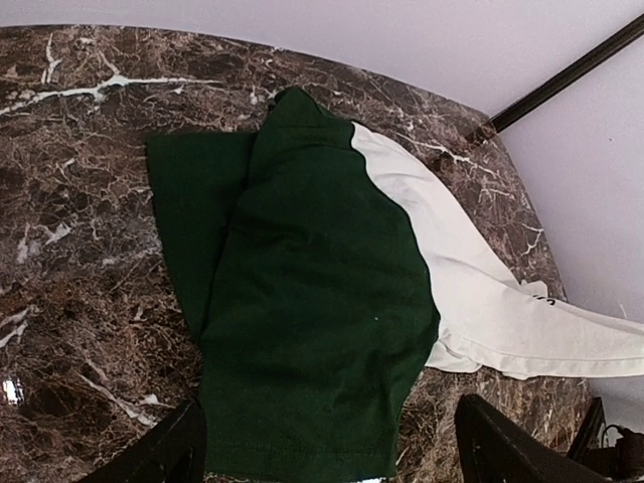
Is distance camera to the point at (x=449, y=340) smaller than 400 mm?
yes

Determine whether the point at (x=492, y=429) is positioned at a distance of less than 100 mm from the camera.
yes

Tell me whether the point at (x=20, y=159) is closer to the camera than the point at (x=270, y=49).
yes

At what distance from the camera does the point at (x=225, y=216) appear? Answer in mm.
253 mm

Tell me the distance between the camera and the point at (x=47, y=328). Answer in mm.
162 mm

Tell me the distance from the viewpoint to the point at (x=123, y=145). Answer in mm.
233 mm

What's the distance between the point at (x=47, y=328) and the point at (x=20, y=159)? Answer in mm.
125 mm

